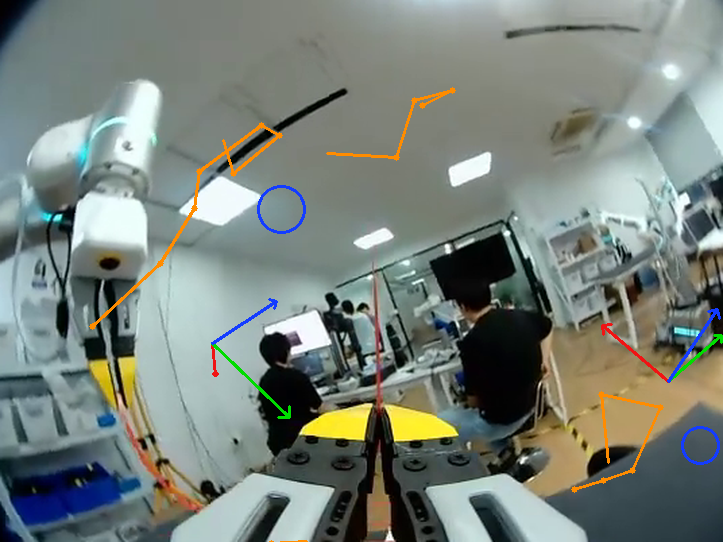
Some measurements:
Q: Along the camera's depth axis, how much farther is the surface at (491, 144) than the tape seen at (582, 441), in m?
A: About 1.83 m
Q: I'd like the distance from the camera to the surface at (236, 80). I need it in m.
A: About 1.27 m
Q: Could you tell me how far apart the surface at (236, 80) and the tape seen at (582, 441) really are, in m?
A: About 2.97 m
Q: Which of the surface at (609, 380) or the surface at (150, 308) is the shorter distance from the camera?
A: The surface at (609, 380)
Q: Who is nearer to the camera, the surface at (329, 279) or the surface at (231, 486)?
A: The surface at (231, 486)
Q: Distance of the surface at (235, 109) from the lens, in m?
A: About 1.49 m
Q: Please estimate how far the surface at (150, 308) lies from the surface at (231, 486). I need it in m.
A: About 1.86 m
